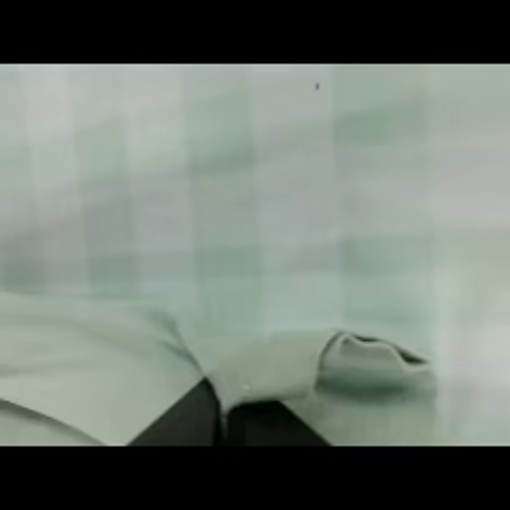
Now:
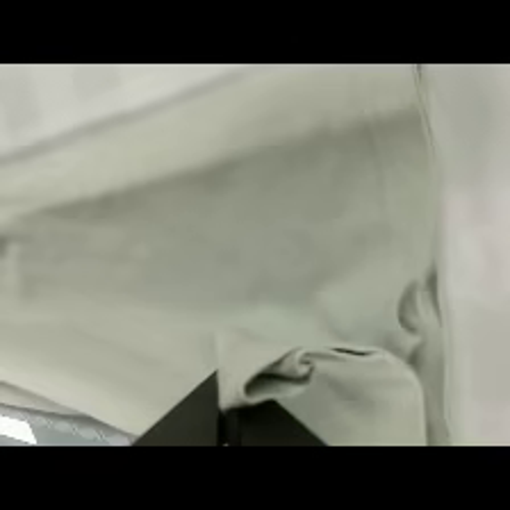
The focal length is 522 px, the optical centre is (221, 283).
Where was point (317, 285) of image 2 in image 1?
out of view
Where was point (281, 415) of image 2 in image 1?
on the gripper
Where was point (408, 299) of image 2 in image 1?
out of view
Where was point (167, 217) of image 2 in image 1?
hidden
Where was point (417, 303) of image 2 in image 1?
out of view
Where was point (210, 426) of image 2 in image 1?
on the gripper
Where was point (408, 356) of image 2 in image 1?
out of view
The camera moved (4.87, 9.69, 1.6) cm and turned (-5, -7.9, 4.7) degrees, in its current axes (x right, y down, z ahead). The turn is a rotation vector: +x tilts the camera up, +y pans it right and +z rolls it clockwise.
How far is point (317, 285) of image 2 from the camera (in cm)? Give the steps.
In image 1: out of view, so can't triangulate
Depth by eye ≈ 25.6 cm
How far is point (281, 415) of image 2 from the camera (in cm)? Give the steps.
In image 1: it moves with the camera, so can't triangulate
Depth by eye ≈ 15.0 cm
